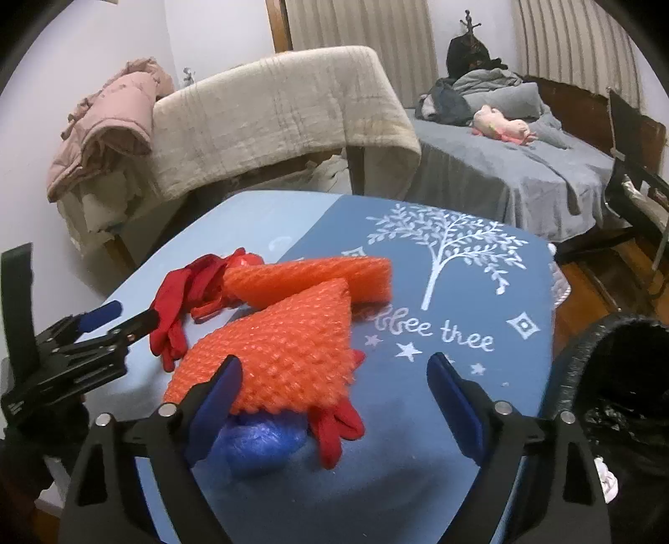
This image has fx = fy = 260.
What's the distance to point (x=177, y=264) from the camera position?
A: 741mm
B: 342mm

B

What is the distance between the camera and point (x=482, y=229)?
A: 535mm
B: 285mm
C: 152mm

B

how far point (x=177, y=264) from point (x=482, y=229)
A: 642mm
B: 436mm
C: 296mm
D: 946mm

B

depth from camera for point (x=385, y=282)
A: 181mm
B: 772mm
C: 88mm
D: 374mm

A

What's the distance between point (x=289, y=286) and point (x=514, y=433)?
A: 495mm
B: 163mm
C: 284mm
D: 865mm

B

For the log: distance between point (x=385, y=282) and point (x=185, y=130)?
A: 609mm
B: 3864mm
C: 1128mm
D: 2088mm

A

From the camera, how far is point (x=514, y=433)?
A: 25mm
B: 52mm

B

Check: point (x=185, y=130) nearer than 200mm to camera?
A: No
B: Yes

A

